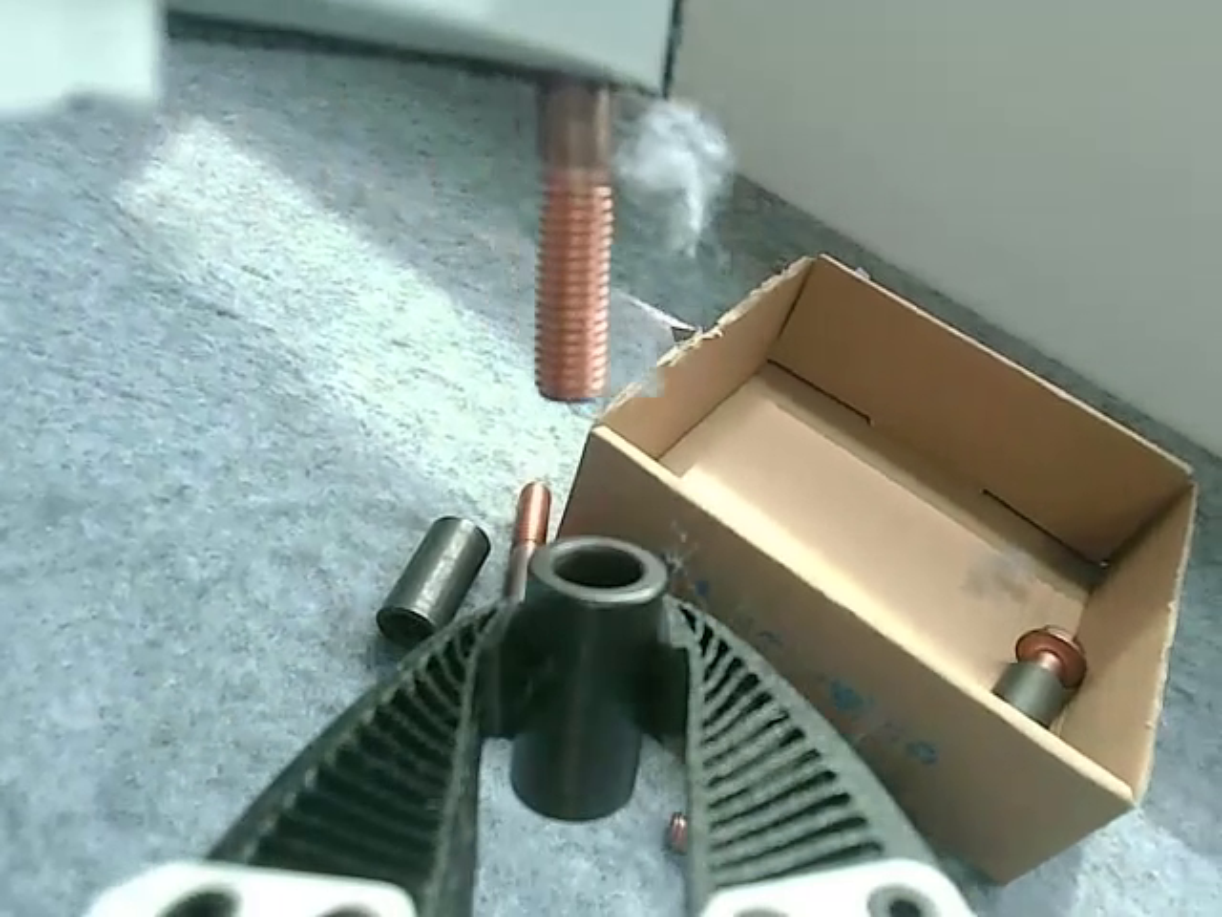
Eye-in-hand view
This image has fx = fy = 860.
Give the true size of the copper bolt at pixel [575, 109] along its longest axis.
Around 4.3 cm, longest side.

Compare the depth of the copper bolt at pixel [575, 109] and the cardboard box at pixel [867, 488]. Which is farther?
The cardboard box is farther.

